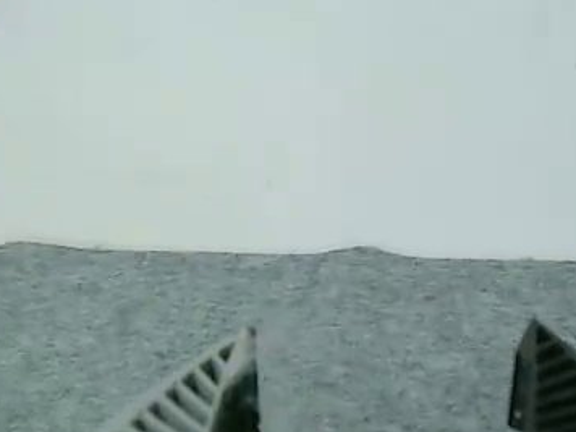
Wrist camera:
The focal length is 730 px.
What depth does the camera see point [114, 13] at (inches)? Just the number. 17.3
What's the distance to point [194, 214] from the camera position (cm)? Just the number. 49.3
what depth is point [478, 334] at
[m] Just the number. 0.382
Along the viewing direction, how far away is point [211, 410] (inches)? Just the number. 4.1
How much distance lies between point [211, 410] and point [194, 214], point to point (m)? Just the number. 0.393
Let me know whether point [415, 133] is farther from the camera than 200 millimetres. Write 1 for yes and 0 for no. 1
